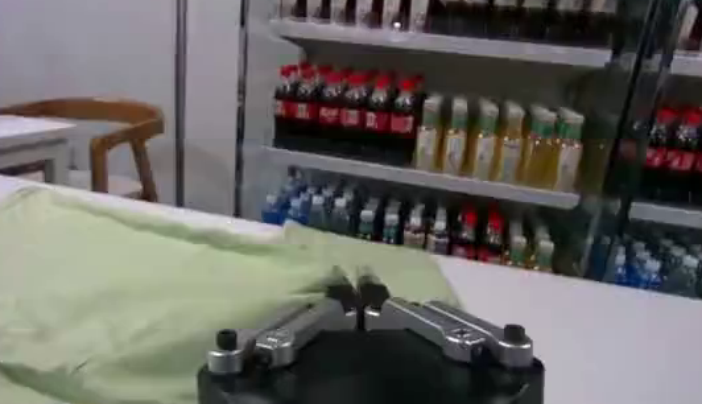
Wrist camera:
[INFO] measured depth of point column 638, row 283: 1.2 meters
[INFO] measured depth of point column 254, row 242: 0.5 meters
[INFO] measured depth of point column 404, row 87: 1.2 meters
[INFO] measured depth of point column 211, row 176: 2.0 meters
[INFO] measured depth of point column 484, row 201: 1.3 meters
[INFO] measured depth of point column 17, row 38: 2.1 meters
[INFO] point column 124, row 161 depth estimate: 2.1 meters
